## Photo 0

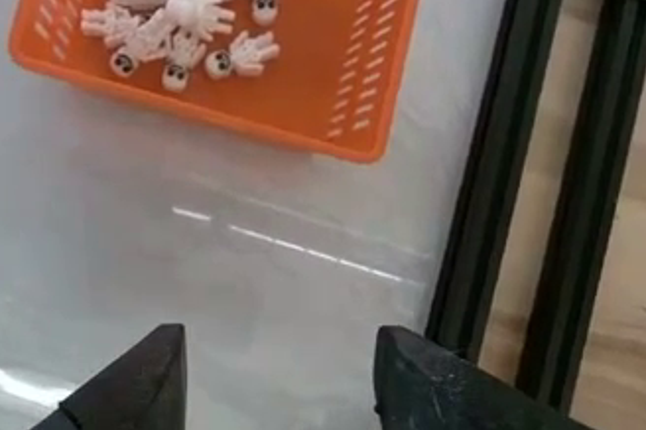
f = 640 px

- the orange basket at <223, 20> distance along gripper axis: 22 cm.
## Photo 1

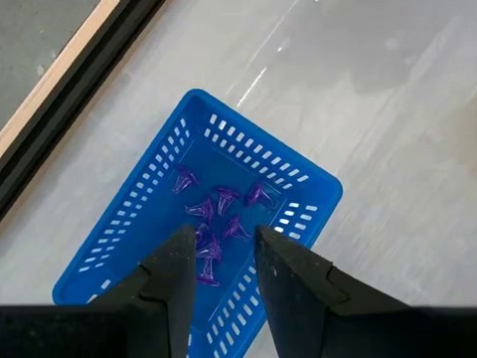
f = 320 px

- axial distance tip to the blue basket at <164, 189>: 13 cm.
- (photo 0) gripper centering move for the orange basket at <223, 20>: 2 cm left; 5 cm up.
